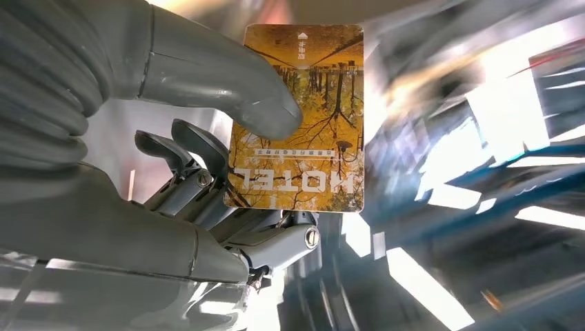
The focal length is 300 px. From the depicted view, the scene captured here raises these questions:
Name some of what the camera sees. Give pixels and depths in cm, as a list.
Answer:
- key card (322, 127): 12.3 cm

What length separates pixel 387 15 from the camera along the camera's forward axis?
0.820 feet

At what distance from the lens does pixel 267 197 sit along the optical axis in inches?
4.79

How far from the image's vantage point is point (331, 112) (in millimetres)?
123
